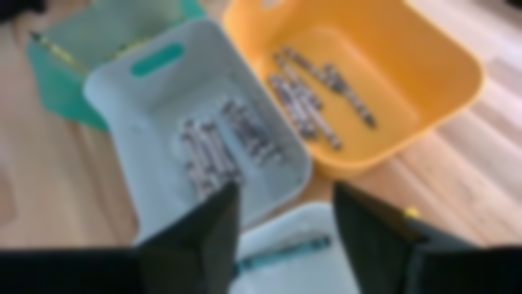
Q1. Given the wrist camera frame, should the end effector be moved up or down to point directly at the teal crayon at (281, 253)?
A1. down

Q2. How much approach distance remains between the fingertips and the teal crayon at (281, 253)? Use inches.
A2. 3.2

